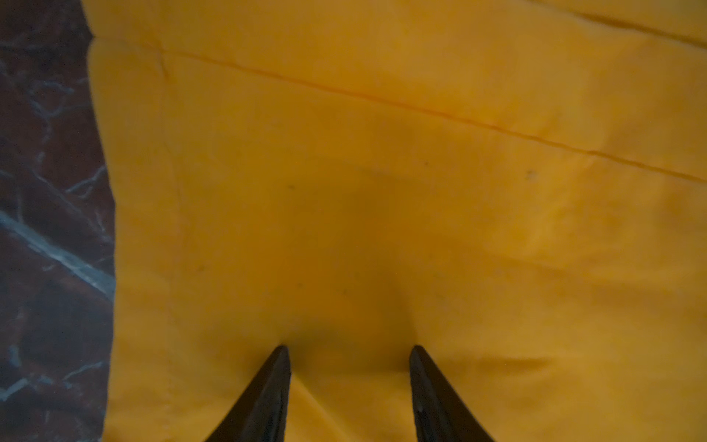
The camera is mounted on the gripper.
What depth does the camera see pixel (x=389, y=29) at (inches)?
Approximately 3.0 inches.

Where along the depth axis is pixel (x=429, y=39), counting from the camera (inches)?
Approximately 3.0 inches.

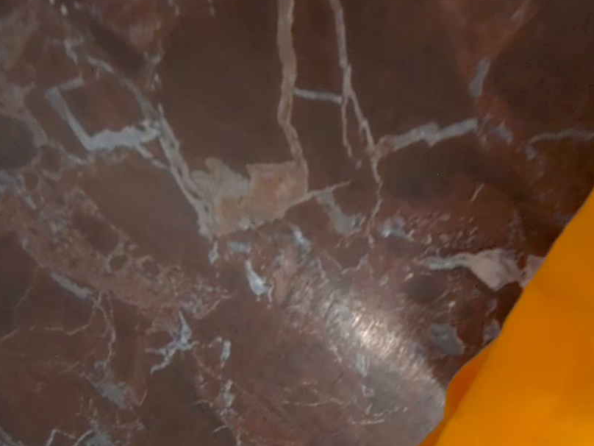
What depth does the camera see pixel (x=409, y=263) at (inches)?
Approximately 5.1 inches.

Where along the depth axis is pixel (x=575, y=277), counting from the camera (inches)?
Approximately 4.0 inches.

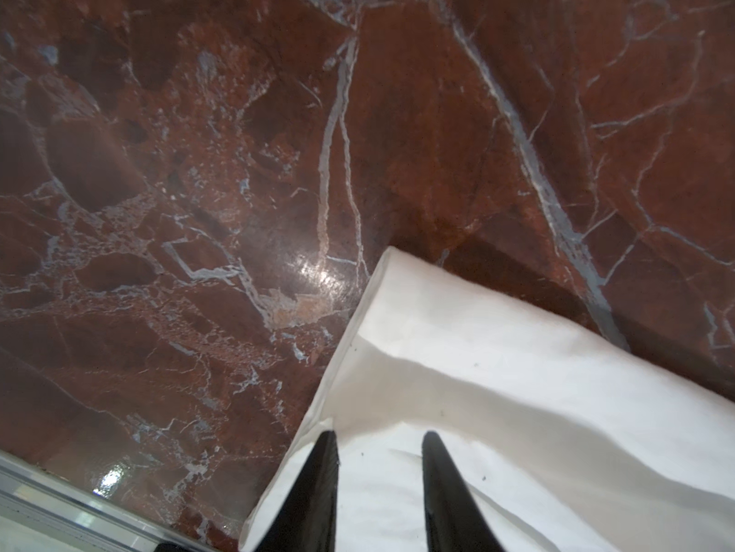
What depth does the camera see pixel (x=666, y=254) at (inches)?
Approximately 4.3 inches.

Where along the depth axis is pixel (x=183, y=295), counting from the camera (inches)?
Approximately 5.8 inches.

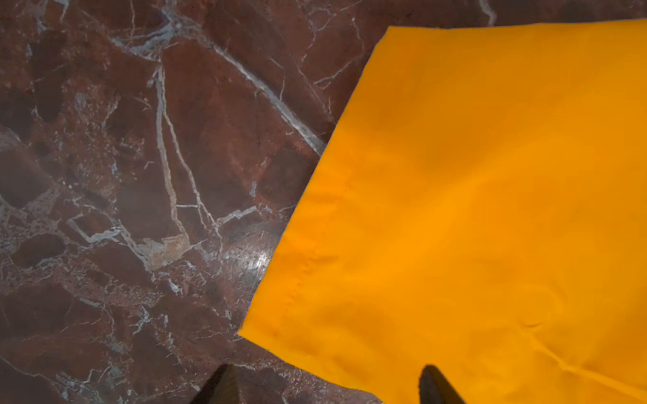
What depth does the camera see pixel (x=617, y=114) at (inches)?
Approximately 5.4 inches.

Where along the depth axis is pixel (x=262, y=138), counting from the camera (inches)?
Approximately 6.9 inches.

